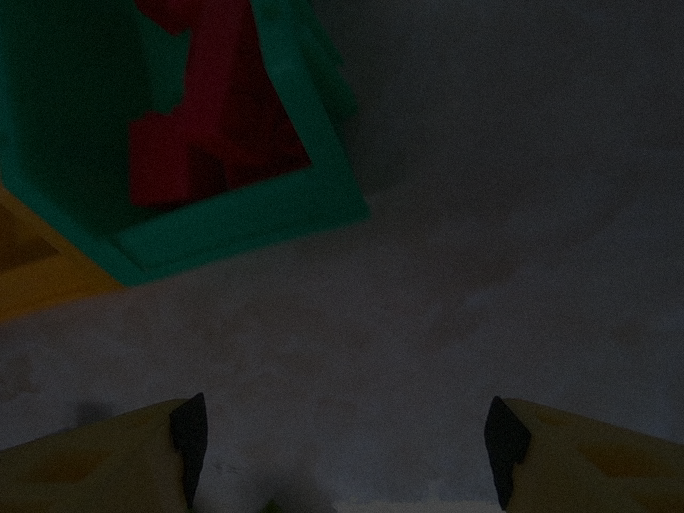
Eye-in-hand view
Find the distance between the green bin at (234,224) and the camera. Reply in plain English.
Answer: The distance from the camera to the green bin at (234,224) is 16.4 cm.
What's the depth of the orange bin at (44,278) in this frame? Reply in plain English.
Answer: The camera sees the orange bin at (44,278) at a depth of 19.8 cm.
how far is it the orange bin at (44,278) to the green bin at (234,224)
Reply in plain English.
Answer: Measured point to point, the orange bin at (44,278) and the green bin at (234,224) are 10.8 cm apart.
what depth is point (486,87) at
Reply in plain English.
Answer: The depth at point (486,87) is 17.4 cm.
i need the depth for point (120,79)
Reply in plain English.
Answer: The z-distance from the camera to point (120,79) is 21.6 cm.
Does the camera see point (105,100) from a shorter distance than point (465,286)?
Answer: no
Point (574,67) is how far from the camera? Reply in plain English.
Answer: Relative to the camera, point (574,67) sits at a depth of 16.3 cm.
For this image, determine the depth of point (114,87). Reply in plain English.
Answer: Point (114,87) is at a depth of 21.0 cm.
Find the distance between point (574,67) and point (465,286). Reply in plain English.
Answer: Taking depth into account, point (574,67) and point (465,286) are 9.6 cm apart.
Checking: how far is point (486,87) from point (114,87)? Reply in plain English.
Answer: Point (486,87) and point (114,87) are 17.9 cm apart.
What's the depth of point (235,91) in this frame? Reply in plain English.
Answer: The depth of point (235,91) is 15.1 cm.
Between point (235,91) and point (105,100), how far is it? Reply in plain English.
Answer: The segment joining point (105,100) and point (235,91) has a length of 9.3 cm.
